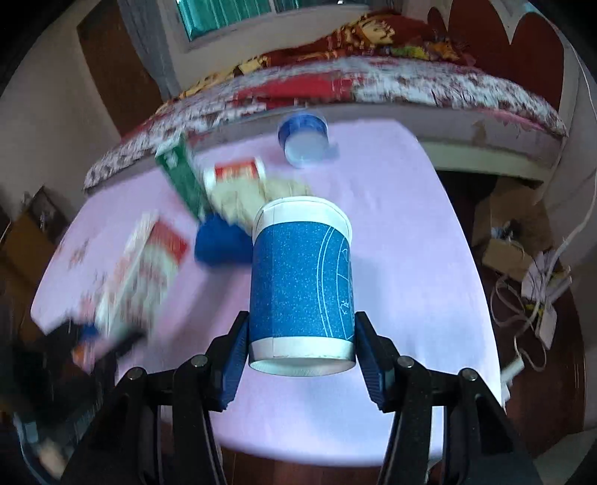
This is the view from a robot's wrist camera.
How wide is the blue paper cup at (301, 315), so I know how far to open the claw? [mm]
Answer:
50 millimeters.
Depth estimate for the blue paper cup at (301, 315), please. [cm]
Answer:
9.3 centimeters.
